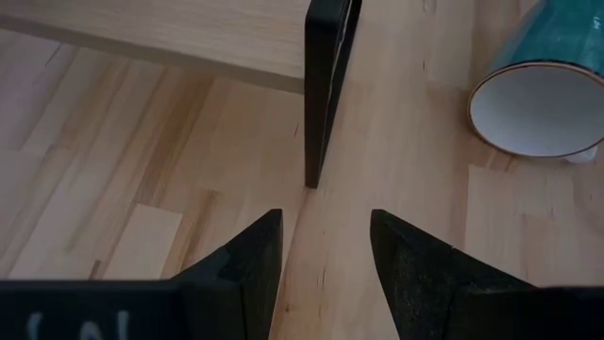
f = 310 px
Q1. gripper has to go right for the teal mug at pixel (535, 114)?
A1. yes

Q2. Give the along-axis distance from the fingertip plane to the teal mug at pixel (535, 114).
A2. 15 cm in the pointing direction.

